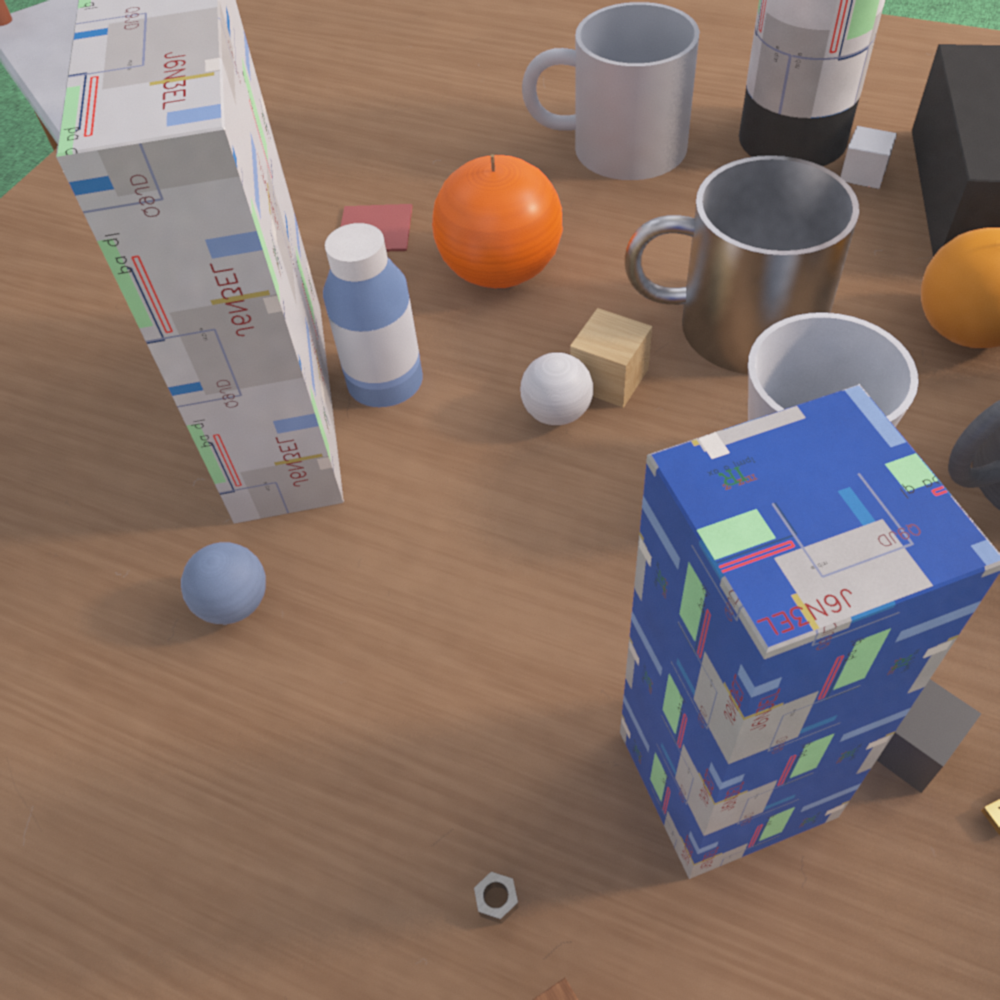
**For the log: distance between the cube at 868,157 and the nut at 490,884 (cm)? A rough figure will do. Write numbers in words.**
fifty-two centimetres

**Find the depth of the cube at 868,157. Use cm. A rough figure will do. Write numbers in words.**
sixty-four centimetres

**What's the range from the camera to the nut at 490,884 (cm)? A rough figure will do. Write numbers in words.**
forty centimetres

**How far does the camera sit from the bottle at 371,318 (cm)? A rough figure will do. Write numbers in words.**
fifty-one centimetres

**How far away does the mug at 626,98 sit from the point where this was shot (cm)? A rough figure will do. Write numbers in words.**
sixty-three centimetres

